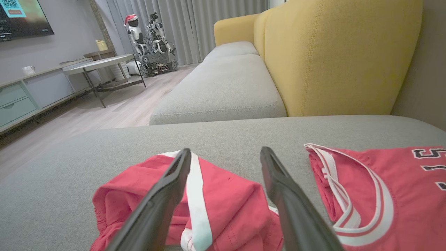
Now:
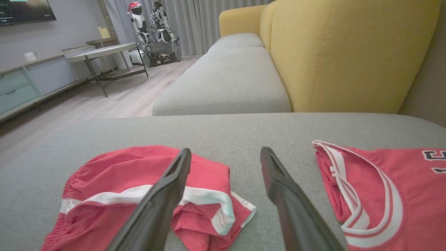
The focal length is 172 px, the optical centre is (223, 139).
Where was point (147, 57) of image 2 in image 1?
[145, 68]
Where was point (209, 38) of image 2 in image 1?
[205, 48]
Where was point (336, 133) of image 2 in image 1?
[329, 135]
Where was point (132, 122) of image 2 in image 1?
[130, 131]
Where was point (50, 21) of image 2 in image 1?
[48, 35]
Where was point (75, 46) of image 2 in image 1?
[72, 59]
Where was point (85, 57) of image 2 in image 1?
[83, 69]
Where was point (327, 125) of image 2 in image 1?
[319, 128]
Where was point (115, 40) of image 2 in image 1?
[113, 52]
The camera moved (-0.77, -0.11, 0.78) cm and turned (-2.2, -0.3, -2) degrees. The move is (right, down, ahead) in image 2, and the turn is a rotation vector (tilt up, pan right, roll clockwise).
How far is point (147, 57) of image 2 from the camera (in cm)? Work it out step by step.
Match in image 1: (145, 68)
Lens distortion: small
Corrected for the turn = (145, 68) rotated by (2.2, 0.3, 2) degrees = (147, 58)
Parallax in y = 58 - 57 = 1 px, too small to triangulate
Estimated depth ~ 310.9 cm
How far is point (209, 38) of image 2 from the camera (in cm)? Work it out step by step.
Match in image 1: (205, 48)
Lens distortion: small
Corrected for the turn = (205, 48) rotated by (2.2, 0.3, 2) degrees = (209, 39)
Parallax in y = 39 - 38 = 1 px, too small to triangulate
Estimated depth ~ 346.9 cm
